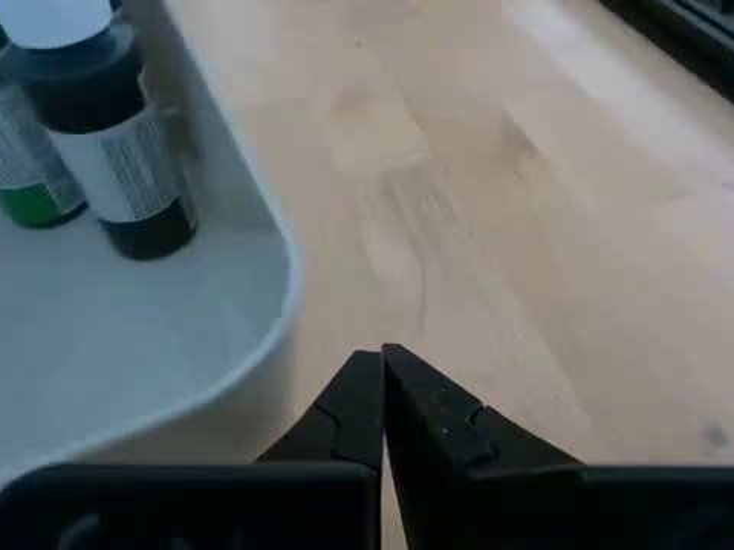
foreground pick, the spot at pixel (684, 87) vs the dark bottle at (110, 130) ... The dark bottle at (110, 130).
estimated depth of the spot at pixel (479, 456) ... 61 mm.
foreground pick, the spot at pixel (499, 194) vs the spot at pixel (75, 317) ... The spot at pixel (75, 317).
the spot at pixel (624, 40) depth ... 302 mm.
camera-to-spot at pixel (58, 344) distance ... 161 mm.
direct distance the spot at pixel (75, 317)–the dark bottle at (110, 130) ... 69 mm.
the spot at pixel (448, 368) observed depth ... 163 mm.
